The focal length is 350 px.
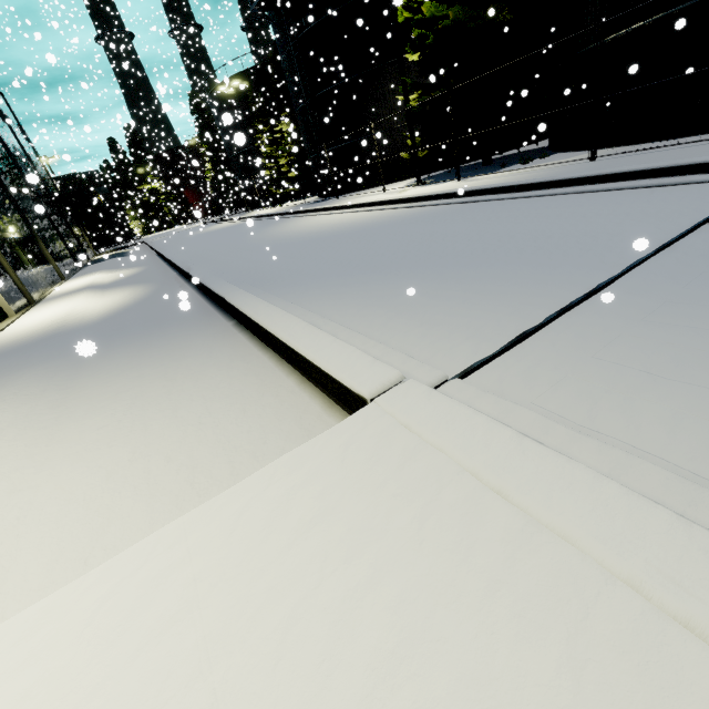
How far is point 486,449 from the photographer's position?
5.64 ft

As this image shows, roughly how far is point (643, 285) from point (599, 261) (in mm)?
831

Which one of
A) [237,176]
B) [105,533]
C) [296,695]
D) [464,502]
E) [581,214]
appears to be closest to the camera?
[296,695]

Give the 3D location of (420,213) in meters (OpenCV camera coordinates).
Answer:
(1.93, -4.14, 10.38)

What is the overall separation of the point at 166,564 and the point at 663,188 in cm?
861

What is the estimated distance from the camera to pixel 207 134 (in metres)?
8.00

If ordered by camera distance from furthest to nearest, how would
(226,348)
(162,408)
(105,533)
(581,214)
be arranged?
(581,214), (226,348), (162,408), (105,533)

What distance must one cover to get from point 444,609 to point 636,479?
3.69 ft

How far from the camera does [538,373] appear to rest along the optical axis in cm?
260

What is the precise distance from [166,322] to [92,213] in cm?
6650

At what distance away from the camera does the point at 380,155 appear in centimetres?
2234

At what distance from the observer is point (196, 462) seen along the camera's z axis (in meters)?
3.02

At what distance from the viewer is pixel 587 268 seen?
13.2 feet

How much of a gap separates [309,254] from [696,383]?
813 centimetres

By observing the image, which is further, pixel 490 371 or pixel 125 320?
pixel 125 320

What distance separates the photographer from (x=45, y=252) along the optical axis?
63.4 ft

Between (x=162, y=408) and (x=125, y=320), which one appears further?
(x=125, y=320)

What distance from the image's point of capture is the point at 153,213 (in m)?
62.8

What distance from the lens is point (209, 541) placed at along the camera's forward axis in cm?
169

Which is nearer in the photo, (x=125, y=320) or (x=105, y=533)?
(x=105, y=533)

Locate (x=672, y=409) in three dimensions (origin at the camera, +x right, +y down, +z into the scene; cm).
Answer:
(181, 31, 201)

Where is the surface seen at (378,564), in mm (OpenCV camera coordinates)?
(94, 826, 1396)

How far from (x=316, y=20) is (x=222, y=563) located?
27565 mm
